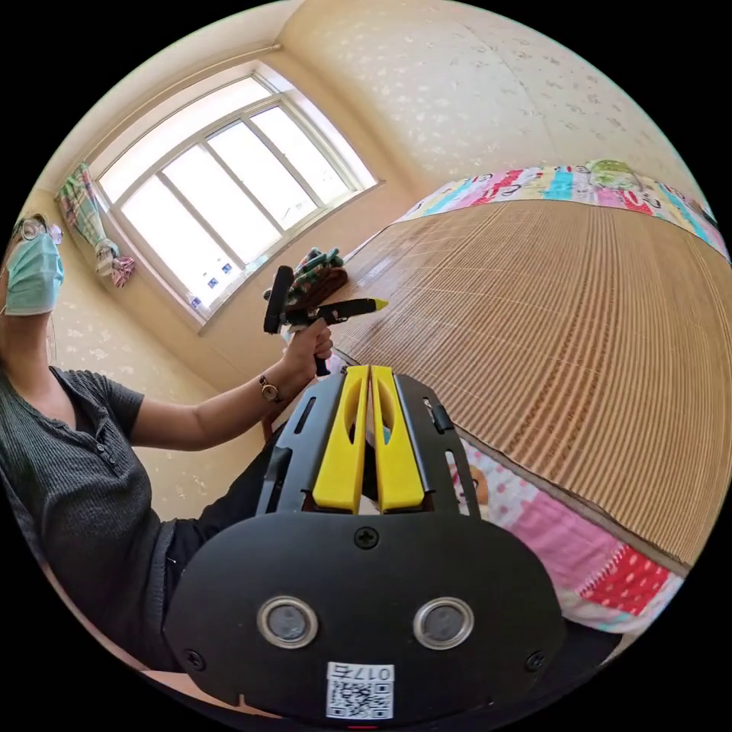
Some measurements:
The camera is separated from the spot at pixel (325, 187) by 1448 millimetres.
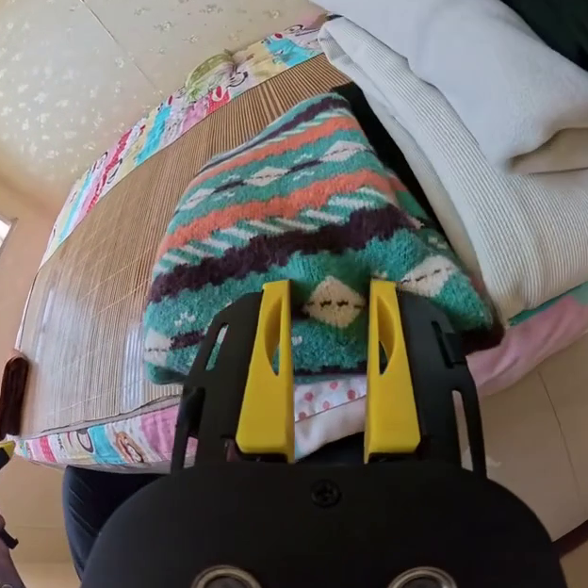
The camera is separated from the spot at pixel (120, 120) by 1268 millimetres.
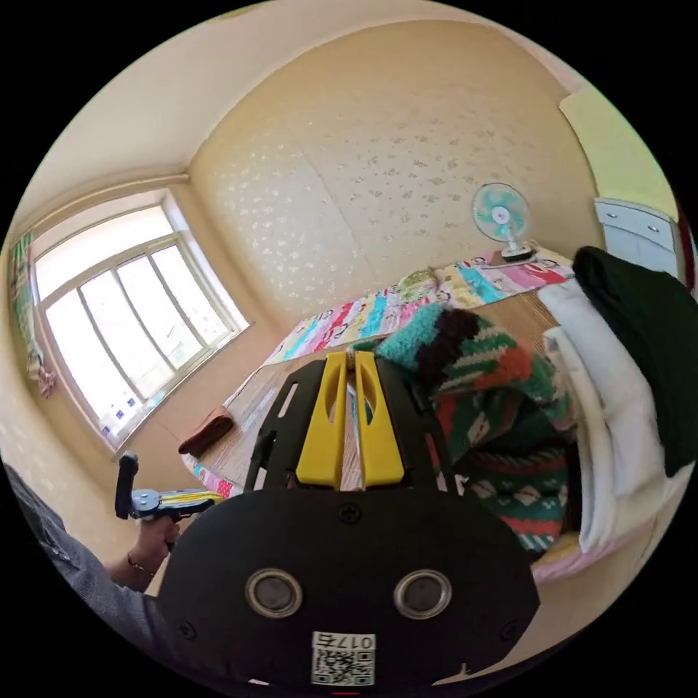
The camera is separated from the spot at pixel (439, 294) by 1102 millimetres.
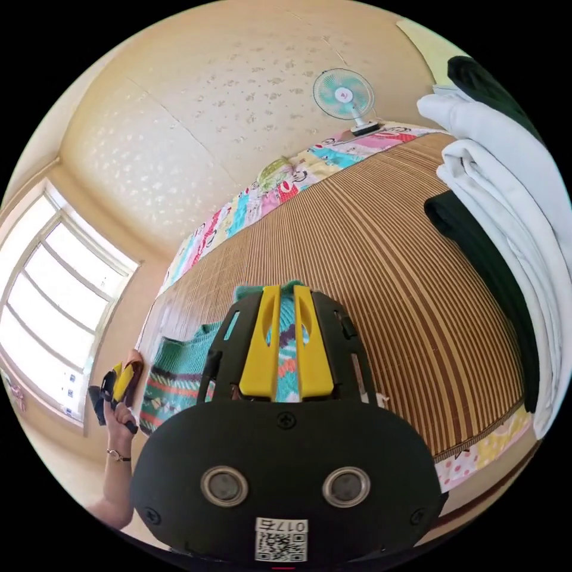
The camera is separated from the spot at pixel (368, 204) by 366 millimetres.
